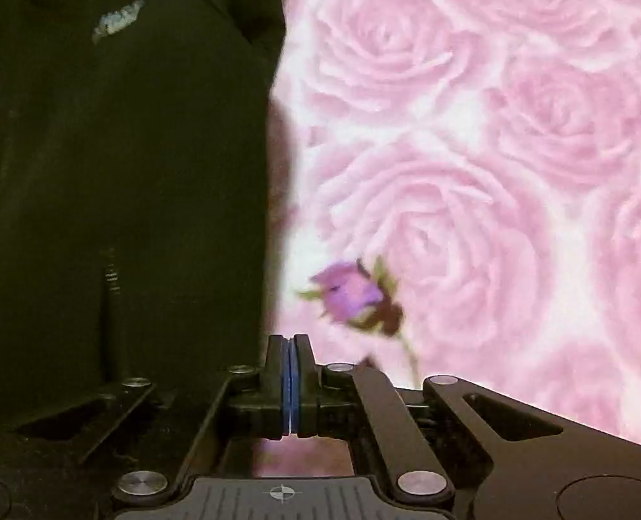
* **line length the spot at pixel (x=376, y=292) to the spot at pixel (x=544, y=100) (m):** 0.159
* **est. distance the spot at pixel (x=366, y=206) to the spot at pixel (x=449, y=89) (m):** 0.093
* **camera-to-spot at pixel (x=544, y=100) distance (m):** 0.263
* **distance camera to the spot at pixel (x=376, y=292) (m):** 0.241
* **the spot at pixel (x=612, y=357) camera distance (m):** 0.208
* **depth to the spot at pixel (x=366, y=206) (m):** 0.258
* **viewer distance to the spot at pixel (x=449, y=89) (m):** 0.275
